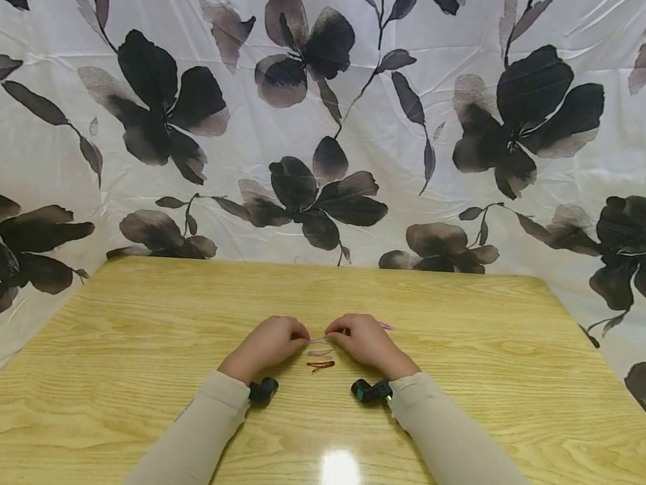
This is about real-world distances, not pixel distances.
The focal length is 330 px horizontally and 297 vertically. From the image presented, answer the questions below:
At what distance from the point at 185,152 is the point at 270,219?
20.9cm

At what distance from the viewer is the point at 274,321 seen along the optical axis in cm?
50.8

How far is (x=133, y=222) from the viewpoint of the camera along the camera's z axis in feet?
2.359

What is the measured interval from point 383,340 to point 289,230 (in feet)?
1.054

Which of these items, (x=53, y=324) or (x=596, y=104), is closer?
(x=596, y=104)

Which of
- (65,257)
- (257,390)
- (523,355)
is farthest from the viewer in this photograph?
(65,257)

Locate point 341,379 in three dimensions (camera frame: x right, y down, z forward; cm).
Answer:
(2.9, 24.3, 52.6)

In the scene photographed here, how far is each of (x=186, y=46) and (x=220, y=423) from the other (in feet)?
1.894

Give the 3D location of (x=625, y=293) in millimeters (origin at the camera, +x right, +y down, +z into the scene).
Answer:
(495, 93, 535)

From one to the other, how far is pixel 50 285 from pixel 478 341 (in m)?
0.795

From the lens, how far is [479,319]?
0.635 m

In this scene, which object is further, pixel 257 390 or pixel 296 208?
pixel 296 208

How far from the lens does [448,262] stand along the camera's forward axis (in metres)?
0.743

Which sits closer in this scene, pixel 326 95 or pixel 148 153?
pixel 326 95

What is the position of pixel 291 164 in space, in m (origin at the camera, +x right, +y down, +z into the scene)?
(-0.057, -0.159, 0.599)

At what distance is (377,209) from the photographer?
654mm

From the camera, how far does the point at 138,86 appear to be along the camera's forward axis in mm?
540

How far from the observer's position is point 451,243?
68.7 cm

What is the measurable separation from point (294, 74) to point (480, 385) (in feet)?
2.032

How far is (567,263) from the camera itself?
0.638 m

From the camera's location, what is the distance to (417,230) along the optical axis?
68.0cm

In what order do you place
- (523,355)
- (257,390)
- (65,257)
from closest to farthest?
(257,390), (523,355), (65,257)

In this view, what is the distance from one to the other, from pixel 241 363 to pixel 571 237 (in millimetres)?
618
